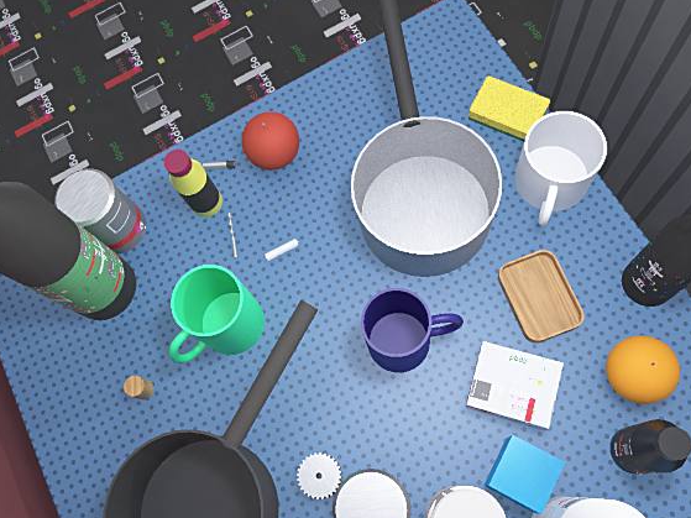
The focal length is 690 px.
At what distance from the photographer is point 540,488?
710 mm

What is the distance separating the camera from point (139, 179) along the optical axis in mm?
934

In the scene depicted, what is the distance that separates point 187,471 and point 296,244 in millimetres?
303

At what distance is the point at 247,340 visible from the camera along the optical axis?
32.20 inches

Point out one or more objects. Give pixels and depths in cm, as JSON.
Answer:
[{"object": "bottle", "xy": [193, 183], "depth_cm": 82.2}, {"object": "pot", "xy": [200, 487], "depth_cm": 79.5}, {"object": "block", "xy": [524, 474], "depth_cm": 71.6}]

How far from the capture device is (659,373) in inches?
28.57

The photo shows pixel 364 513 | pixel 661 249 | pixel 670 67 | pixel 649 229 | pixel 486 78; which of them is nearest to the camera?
pixel 661 249

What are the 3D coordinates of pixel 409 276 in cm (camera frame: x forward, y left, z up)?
(85.5, -7.9, -2.1)

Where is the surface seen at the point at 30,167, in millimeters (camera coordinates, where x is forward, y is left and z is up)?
(1883, 864, 251)

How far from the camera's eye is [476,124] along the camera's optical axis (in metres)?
0.910

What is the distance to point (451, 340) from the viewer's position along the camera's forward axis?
82.5 centimetres

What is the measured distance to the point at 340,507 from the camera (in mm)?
745

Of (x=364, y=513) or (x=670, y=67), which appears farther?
(x=670, y=67)

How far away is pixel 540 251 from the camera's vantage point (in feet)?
2.730

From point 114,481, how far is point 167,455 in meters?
0.093

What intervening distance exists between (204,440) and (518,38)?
1.456 m

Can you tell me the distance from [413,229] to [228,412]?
319 millimetres

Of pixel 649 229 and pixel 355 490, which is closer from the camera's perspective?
pixel 355 490
